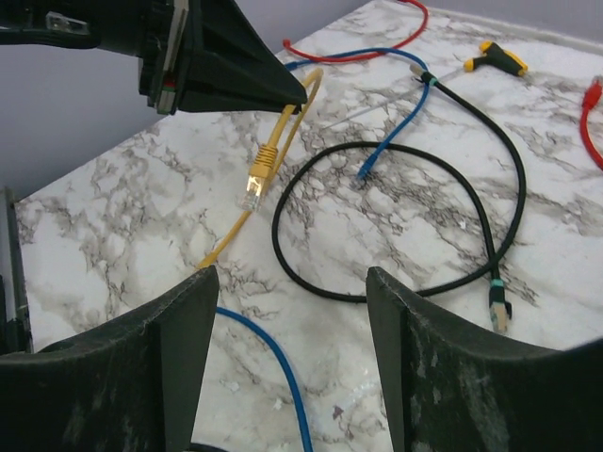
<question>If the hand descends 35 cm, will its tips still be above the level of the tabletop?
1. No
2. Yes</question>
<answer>1.</answer>
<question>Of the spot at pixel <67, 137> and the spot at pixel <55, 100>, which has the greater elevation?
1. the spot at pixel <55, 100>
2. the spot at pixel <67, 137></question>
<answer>1.</answer>
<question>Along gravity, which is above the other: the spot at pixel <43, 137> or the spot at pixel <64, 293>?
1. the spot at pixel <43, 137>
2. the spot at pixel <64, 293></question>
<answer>1.</answer>
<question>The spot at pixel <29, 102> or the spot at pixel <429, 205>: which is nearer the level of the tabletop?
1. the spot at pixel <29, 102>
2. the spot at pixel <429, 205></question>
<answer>2.</answer>
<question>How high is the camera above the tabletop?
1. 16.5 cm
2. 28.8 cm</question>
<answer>2.</answer>
